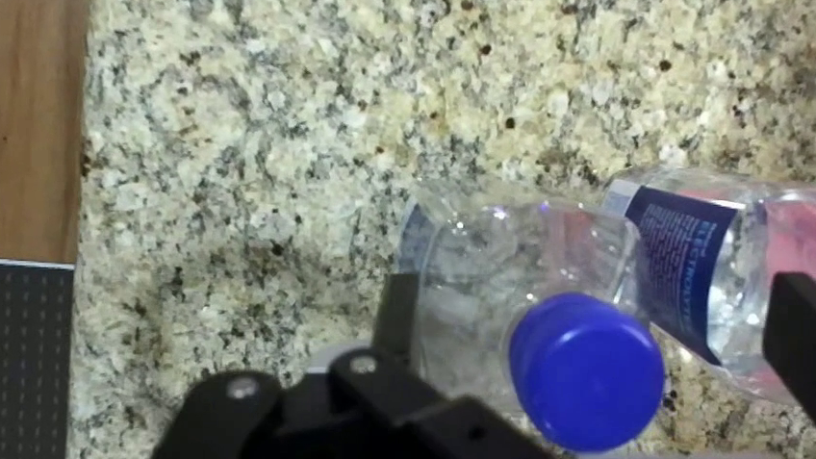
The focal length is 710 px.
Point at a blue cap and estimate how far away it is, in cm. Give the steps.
Pixel: (582, 347)
Endpoints: (550, 297), (623, 443)
Apparent size = √((623 − 550)² + (443 − 297)²) = 163 px
Physical size ≈ 3.3 cm
Depth = focal length × physical size ÷ apparent size = 710 × 3.3 ÷ 163 = 14.4 cm
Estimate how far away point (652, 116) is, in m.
0.319
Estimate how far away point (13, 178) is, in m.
1.075
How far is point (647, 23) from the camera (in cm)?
31.2
